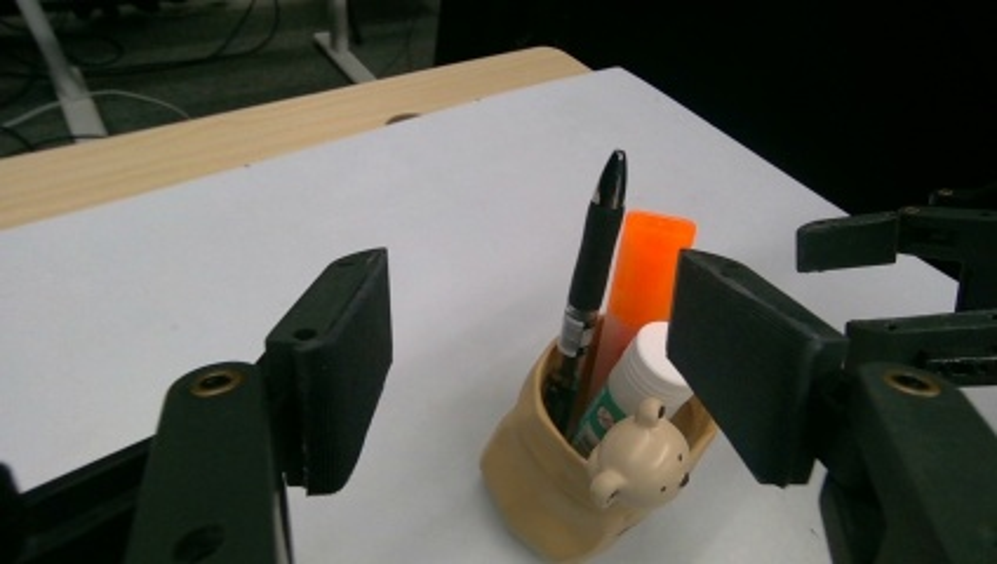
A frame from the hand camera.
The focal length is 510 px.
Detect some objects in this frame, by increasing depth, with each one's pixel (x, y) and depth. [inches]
1. black pen: [605, 207], 6.2 in
2. white bottle: [643, 370], 6.3 in
3. orange plastic object: [640, 292], 7.2 in
4. beige pen holder: [539, 485], 7.3 in

